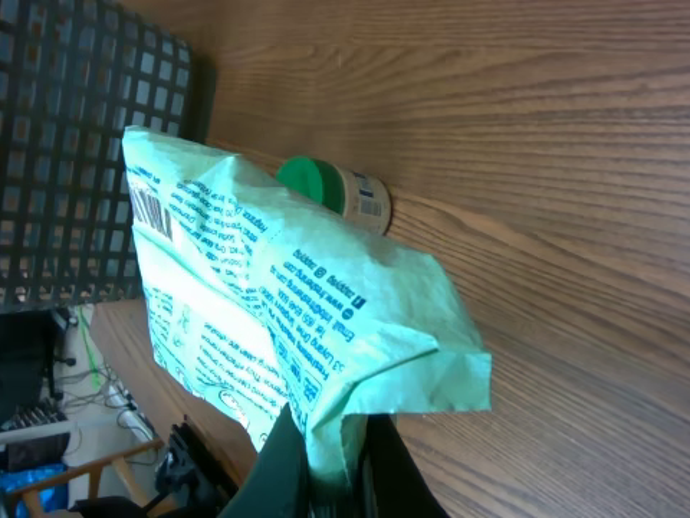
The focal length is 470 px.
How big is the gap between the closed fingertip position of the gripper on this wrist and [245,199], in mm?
53

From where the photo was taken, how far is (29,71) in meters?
0.461

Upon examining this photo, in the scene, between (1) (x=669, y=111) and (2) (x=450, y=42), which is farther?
(2) (x=450, y=42)

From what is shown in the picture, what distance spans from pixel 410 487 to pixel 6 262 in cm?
56.8

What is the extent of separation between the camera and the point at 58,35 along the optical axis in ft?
1.544

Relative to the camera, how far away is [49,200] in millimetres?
506

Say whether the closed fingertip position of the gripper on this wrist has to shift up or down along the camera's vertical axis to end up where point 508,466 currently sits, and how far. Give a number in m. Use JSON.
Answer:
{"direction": "down", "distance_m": 0.107}

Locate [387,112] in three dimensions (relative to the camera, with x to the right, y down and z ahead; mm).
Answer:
(38, -129, 412)

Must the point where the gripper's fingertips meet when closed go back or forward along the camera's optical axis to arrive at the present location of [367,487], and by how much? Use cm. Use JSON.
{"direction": "back", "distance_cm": 2.9}

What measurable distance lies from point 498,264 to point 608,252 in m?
0.072

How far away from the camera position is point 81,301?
566mm

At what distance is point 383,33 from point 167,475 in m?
0.559

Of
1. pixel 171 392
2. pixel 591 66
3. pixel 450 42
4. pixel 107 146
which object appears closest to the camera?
pixel 591 66

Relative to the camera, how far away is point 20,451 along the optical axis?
3.049m

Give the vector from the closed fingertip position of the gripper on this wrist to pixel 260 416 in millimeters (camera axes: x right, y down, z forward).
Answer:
(-21, 3, 17)

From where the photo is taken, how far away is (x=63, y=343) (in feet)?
11.753

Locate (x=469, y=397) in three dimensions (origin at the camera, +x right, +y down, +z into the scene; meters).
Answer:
(0.020, 0.023, 0.076)

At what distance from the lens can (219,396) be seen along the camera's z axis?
0.403ft

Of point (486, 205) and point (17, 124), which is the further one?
point (17, 124)

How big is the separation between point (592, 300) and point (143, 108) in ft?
1.695

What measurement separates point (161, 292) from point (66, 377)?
12.927 ft

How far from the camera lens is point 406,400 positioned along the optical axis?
7.2 cm

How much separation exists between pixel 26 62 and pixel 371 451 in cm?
54.6

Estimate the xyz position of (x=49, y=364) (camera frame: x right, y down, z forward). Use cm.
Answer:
(-229.6, 82.2, 362.6)

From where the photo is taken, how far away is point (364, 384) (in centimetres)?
6.9

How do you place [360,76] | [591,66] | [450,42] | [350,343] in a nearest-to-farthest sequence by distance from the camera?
[350,343], [591,66], [450,42], [360,76]
